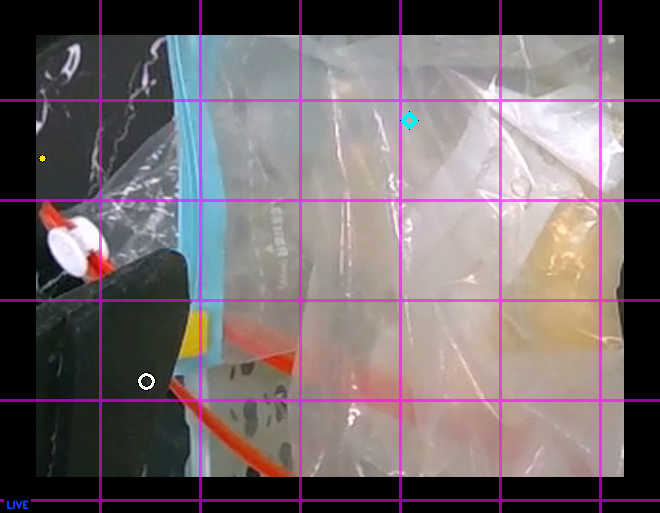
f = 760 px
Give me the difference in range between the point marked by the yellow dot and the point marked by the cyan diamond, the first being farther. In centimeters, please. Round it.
25 cm

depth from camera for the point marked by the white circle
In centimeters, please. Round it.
14 cm

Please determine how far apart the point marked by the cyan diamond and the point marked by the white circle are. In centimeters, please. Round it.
14 cm

